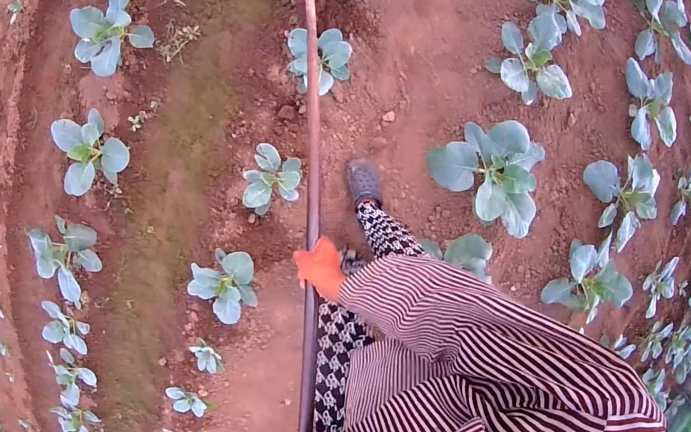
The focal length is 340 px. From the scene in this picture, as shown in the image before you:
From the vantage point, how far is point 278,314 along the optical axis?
1291 mm

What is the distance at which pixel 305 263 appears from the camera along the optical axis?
0.562 m

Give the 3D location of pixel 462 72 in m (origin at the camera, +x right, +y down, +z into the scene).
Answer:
(0.419, -0.469, 1.051)

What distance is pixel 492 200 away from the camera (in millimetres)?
951

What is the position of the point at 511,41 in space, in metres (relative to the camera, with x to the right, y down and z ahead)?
(0.569, -0.535, 0.916)

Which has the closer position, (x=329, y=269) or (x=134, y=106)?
(x=329, y=269)

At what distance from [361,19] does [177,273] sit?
3.693ft

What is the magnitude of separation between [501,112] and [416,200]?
0.427 meters

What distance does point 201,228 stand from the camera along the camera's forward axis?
1183mm

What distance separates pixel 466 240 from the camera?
39.55 inches

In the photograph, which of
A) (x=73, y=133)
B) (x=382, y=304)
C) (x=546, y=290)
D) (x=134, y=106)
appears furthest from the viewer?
(x=546, y=290)

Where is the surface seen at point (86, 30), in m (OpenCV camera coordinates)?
(-0.787, -0.591, 0.730)

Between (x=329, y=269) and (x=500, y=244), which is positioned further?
(x=500, y=244)

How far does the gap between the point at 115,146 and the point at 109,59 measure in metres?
0.299

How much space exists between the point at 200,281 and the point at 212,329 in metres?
0.264

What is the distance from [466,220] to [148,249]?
1.180 meters

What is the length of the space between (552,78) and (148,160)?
1.413 metres

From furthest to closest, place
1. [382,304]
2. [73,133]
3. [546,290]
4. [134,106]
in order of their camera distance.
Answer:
[546,290], [134,106], [73,133], [382,304]

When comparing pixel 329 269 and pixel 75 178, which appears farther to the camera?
pixel 75 178

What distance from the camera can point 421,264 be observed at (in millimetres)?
448

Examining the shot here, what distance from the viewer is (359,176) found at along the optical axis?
1.110 metres

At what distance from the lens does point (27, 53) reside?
81.8 centimetres

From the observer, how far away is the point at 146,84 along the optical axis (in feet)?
3.170
